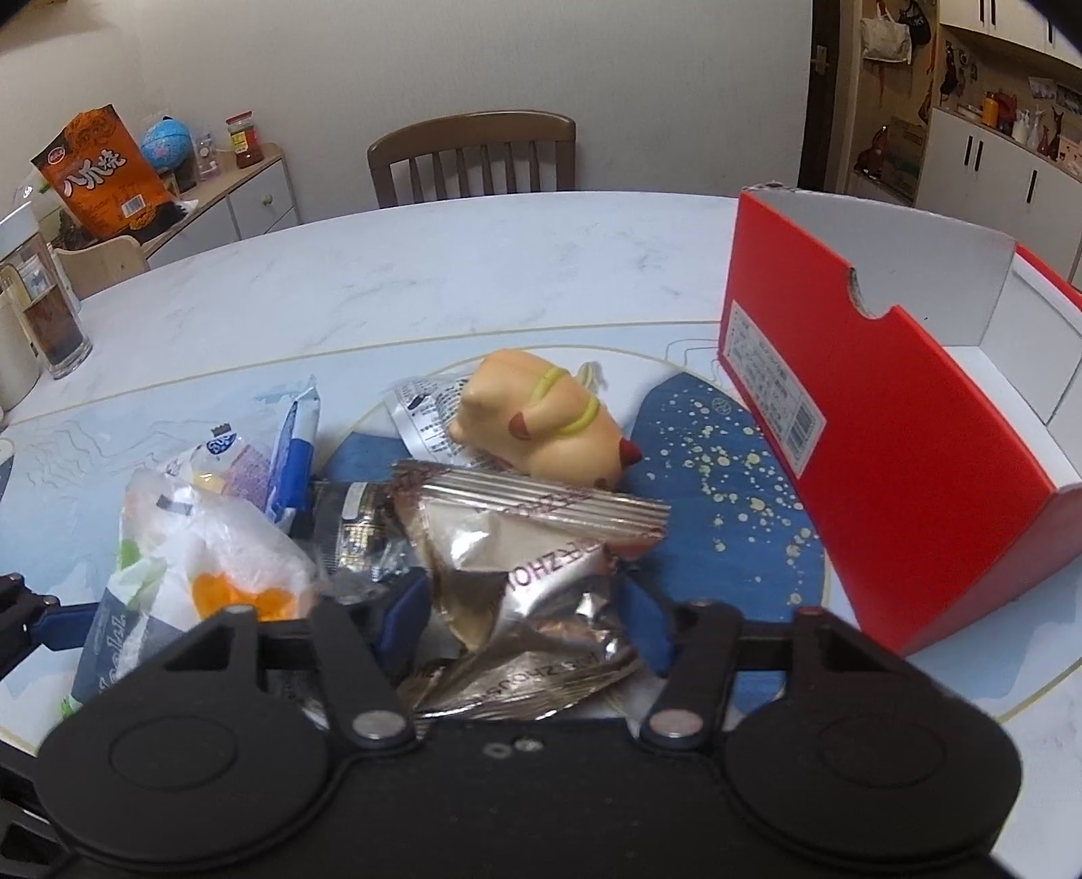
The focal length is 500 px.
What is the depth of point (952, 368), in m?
0.11
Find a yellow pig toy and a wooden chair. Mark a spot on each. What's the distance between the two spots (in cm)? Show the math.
Yellow pig toy: at (541, 422), depth ≈ 18.9 cm
Wooden chair: at (473, 130), depth ≈ 89.7 cm
Difference in the image plane ≈ 70.0 cm
Depth difference = 89.7 - 18.9 = 70.8 cm
Distance = √(difference in the image plane² + depth difference²) = √(70.0² + 70.8²) = 99.6 cm
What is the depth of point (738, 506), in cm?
21.3
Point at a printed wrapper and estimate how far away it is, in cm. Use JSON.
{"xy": [423, 420], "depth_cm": 24.2}
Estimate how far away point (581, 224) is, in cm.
44.3
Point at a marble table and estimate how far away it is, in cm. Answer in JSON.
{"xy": [405, 284], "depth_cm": 37.8}
